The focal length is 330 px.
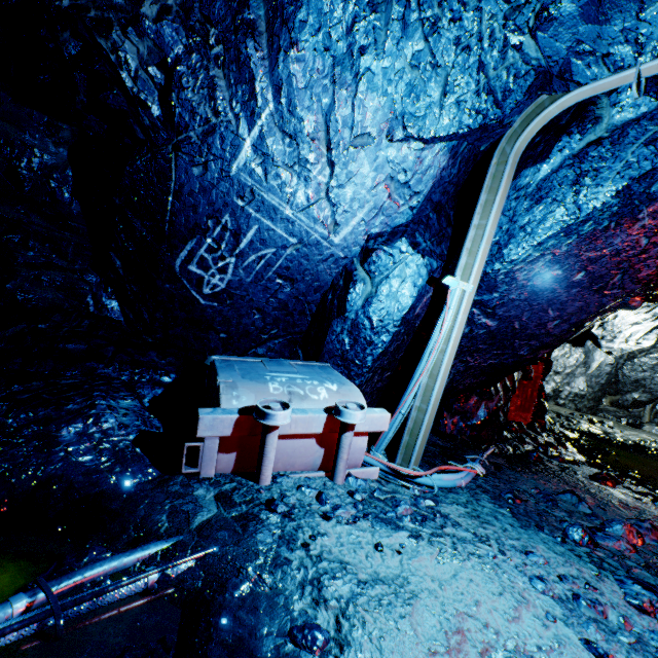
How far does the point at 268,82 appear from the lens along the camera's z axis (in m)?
2.59

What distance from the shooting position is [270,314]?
3951 mm

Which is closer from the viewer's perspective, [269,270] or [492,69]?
[492,69]

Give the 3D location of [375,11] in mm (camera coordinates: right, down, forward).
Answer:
(347, -2352, 2439)

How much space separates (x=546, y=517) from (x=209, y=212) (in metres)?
4.25

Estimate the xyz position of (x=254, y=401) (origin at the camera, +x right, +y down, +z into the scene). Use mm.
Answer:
(-602, 585, 2656)

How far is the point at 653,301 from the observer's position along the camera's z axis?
12.8 ft

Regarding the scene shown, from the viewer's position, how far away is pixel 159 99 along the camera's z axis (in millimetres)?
2641

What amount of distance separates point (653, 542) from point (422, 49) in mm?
4781

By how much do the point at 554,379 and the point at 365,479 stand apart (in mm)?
14383

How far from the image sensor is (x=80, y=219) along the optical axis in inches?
139

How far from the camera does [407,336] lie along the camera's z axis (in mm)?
3990

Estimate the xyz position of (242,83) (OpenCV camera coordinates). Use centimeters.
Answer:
(-68, -191, 256)

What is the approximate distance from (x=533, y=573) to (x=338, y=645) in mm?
1514

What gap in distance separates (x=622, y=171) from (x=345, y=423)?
119 inches

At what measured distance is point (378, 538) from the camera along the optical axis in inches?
84.7

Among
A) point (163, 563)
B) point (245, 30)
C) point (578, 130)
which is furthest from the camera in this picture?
point (578, 130)

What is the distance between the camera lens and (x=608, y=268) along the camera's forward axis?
325 cm

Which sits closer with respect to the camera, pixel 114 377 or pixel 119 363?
pixel 114 377

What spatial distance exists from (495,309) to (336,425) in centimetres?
231

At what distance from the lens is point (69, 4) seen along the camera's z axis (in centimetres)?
224

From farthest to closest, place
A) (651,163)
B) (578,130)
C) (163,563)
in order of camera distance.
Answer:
(578,130), (651,163), (163,563)

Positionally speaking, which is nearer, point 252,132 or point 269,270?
point 252,132
